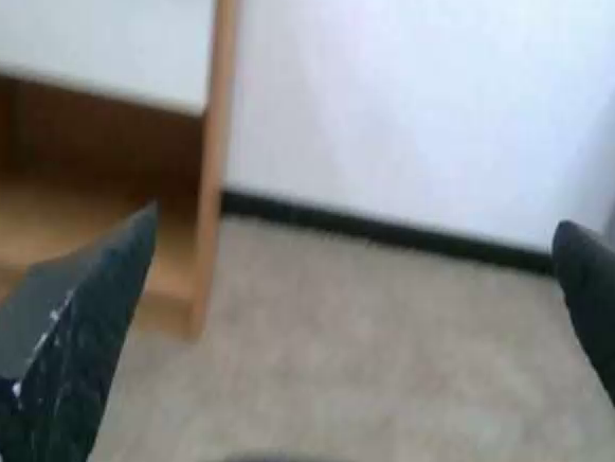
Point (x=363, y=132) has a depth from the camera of 1010 mm.
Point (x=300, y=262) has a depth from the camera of 982 mm.
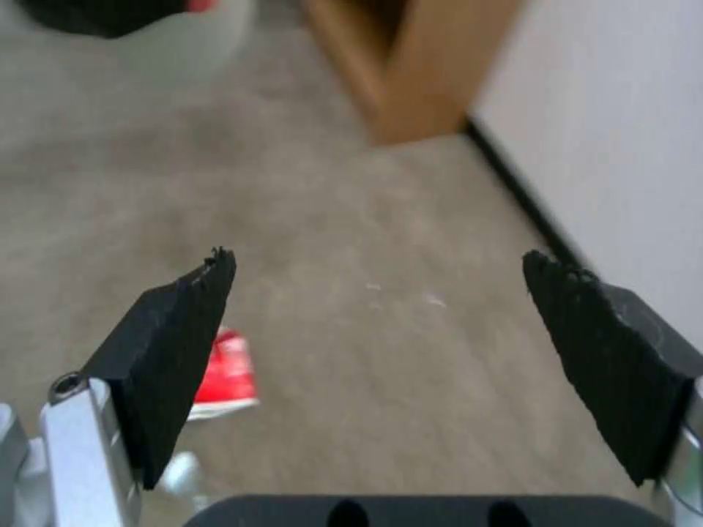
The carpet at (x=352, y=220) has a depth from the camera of 664 mm.
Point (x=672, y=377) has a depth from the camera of 72 mm.
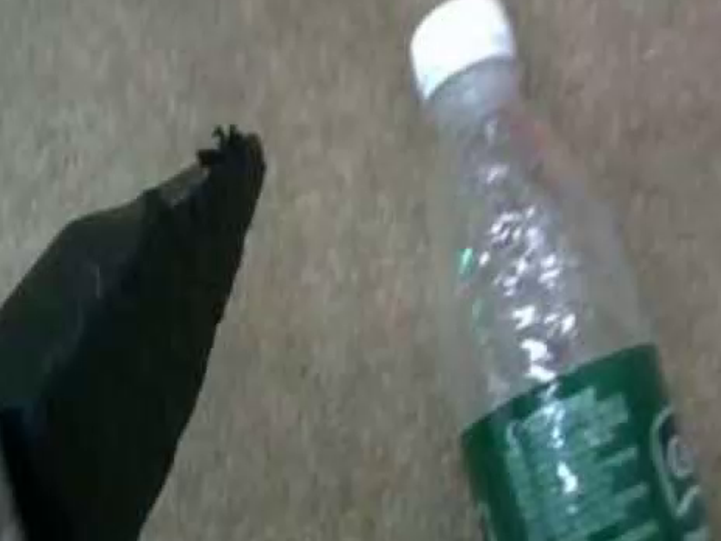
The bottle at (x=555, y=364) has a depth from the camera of 205 mm.
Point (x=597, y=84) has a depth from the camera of 258 mm.
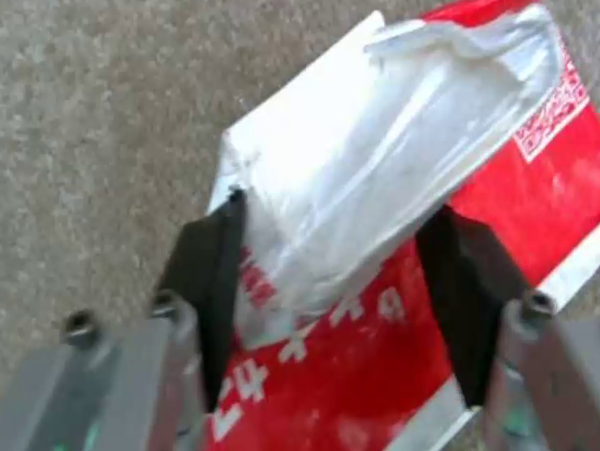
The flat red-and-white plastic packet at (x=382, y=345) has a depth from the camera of 122 mm.
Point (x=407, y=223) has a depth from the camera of 112 mm.
